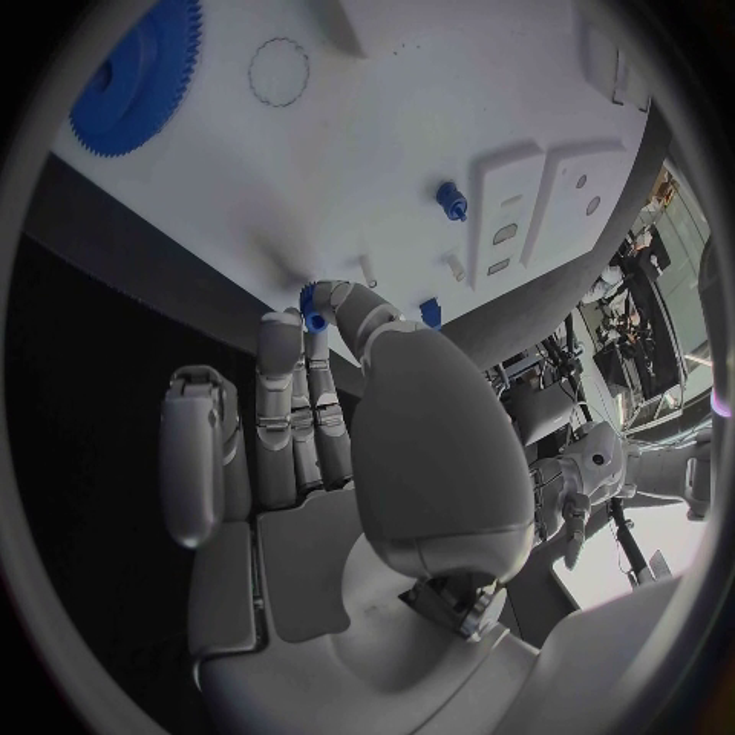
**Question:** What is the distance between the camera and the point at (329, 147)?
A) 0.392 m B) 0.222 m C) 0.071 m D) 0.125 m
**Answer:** C) 0.071 m

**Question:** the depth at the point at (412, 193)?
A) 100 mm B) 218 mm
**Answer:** A) 100 mm

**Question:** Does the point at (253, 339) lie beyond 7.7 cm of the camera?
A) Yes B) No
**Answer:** A) Yes

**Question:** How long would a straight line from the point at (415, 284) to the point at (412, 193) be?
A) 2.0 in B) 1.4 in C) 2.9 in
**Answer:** C) 2.9 in

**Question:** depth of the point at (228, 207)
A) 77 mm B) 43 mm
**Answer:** A) 77 mm

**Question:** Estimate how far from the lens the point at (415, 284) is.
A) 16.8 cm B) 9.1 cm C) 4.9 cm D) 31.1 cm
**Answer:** A) 16.8 cm

